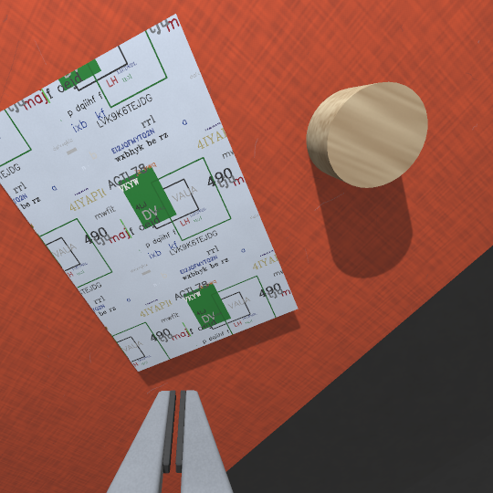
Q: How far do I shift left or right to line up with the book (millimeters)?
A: Left 23 mm.
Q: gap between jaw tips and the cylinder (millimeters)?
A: 148 mm.
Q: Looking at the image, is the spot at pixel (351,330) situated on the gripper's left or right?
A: Right.
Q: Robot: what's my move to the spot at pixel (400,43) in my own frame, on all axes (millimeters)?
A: Right 113 mm / up 149 mm / forward 80 mm.
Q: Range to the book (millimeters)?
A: 175 mm.
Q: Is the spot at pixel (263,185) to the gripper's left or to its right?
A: Right.
